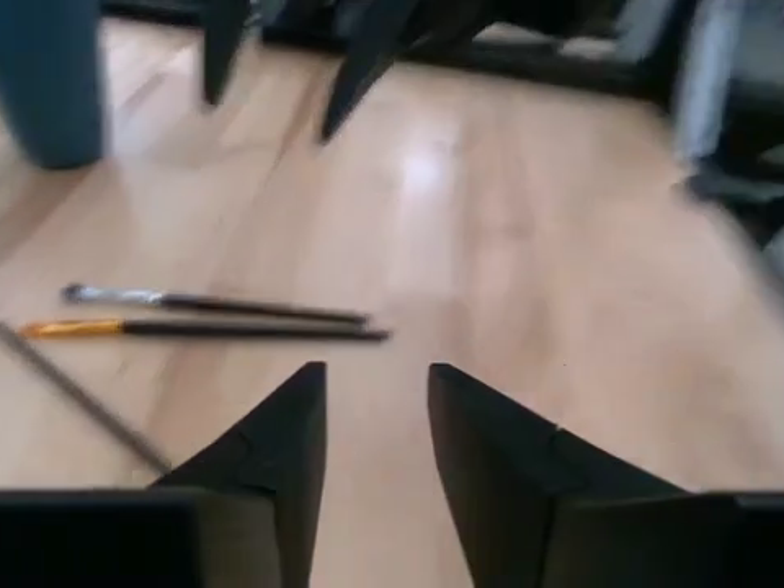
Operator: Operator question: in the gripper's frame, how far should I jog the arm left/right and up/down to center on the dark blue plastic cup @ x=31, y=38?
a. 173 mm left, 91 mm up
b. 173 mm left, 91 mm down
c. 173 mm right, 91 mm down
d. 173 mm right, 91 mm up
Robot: a
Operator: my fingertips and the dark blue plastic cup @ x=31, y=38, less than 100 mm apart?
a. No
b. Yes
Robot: a
